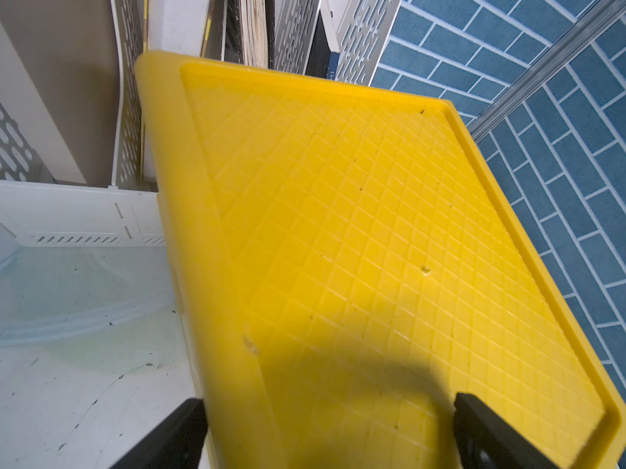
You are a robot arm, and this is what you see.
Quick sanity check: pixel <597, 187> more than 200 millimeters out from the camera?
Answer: Yes
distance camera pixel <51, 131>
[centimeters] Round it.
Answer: It's roughly 18 centimeters from the lens.
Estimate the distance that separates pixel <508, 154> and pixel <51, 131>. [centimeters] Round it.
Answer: roughly 78 centimeters
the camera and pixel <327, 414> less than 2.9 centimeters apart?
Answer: No
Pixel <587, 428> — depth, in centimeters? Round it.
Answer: Maybe 11 centimeters.
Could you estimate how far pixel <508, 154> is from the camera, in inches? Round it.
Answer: Around 24 inches.
